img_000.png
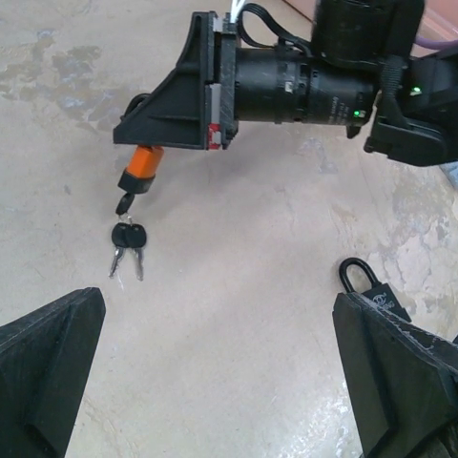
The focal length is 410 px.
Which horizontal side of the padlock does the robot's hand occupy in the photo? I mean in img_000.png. left
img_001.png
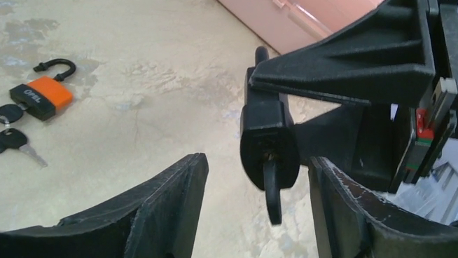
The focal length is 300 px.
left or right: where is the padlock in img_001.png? left
